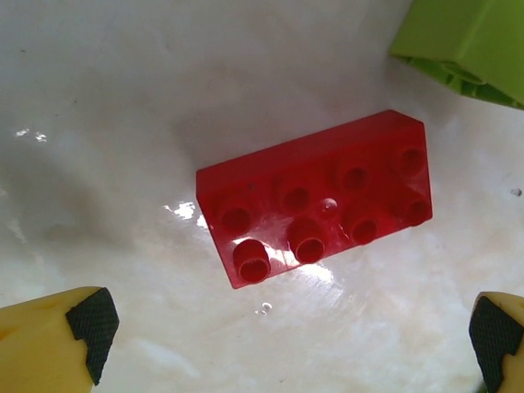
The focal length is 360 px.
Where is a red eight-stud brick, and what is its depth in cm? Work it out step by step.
Location: (318, 195)
Edges: (210, 232), (427, 160)
Span in the image = √((427 − 210)² + (232 − 160)²) = 229 px
Real span ≈ 6.2 cm
Depth = focal length × real span / span in the image = 360 × 6.2 / 229 = 9.7 cm
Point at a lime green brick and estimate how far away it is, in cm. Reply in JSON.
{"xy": [488, 34], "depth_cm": 7.8}
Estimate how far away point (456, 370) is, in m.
0.171
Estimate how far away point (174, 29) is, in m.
0.093
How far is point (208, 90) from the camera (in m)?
0.100
